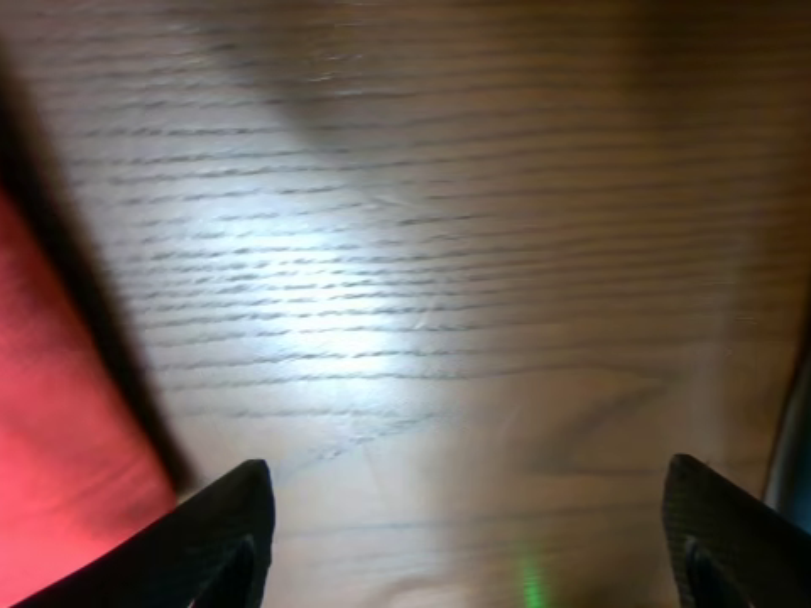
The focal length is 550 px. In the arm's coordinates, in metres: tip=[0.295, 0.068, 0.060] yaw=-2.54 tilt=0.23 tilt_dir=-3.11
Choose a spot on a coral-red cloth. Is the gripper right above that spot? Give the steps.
Coral-red cloth: at (48, 480)
Where the gripper would land: (416, 290)
Offset right in the image ≈ -0.114 m
Offset up in the image ≈ -0.051 m
Image right, in the arm's axes = (cos(yaw), sin(yaw)) = (cos(-2.54), sin(-2.54)) = (-0.824, -0.566)
Image up, in the arm's axes = (-sin(yaw), cos(yaw)) = (0.566, -0.824)
Move = offset right × image right + offset up × image up = -0.114 × (-0.824, -0.566) + (-0.051) × (0.566, -0.824) = (0.065, 0.107) m
New position = tip + move = (0.295, 0.068) + (0.065, 0.107) = (0.360, 0.175) m
Length of the move = √(0.065² + 0.107²) = 0.125 m
Lined up (within 0.02 m)? 0.125 ≥ 0.02, so no
